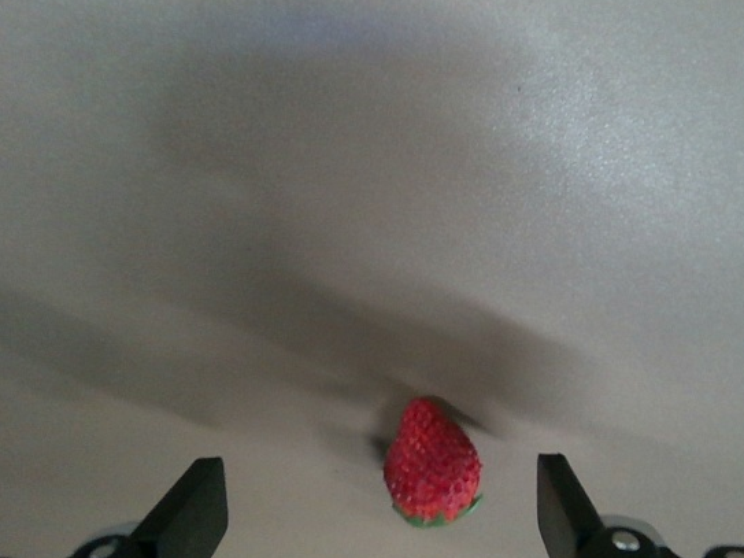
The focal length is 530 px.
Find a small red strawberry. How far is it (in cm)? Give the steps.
Location: (433, 464)
Edges: (403, 414), (455, 518)
Span in pixels = sqrt((455 - 403)^2 + (518 - 414)^2) = 116 px
Physical span: about 3.5 cm
Distance = focal length * physical span / span in pixels = 530 * 3.5 / 116 = 16.0 cm
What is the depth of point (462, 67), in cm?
14.4
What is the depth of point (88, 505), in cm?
19.6
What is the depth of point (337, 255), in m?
0.162
